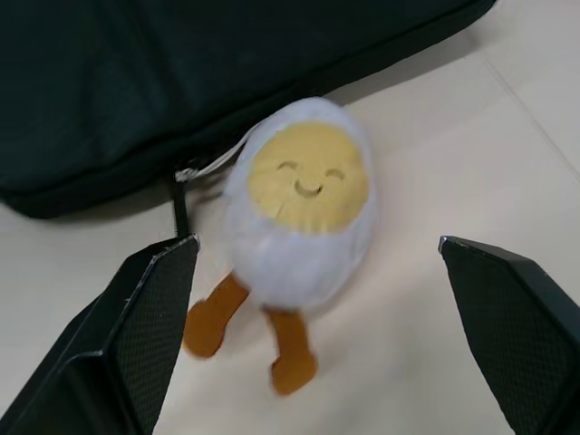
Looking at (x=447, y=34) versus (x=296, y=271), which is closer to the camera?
(x=296, y=271)

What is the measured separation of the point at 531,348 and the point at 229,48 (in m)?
0.149

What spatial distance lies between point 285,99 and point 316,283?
8.4 cm

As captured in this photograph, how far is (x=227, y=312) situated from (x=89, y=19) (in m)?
0.145

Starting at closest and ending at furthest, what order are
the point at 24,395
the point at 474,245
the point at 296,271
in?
the point at 24,395 < the point at 474,245 < the point at 296,271

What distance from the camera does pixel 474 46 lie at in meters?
0.219

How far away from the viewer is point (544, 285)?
0.223 ft

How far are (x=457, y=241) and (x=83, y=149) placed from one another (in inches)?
5.57

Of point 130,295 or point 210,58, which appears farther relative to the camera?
point 210,58

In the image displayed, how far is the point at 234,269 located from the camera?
135 mm

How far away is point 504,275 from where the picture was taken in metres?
0.074

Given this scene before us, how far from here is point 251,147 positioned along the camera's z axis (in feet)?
0.472

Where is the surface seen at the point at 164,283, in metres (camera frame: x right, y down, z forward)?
(-0.027, 0.014, 0.076)

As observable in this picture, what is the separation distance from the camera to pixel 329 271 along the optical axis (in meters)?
0.128

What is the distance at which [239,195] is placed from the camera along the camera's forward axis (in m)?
0.133

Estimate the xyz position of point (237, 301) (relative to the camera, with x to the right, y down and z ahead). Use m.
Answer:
(-0.020, 0.033, 0.137)

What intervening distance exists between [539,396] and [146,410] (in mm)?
72

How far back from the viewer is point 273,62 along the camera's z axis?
0.155 meters

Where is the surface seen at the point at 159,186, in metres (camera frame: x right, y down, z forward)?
(-0.067, -0.016, 0.183)

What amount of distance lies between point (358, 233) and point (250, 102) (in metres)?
0.073

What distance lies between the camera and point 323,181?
13.0 cm

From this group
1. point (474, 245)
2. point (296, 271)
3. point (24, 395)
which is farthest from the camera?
point (296, 271)

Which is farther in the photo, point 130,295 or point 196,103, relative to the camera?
point 196,103
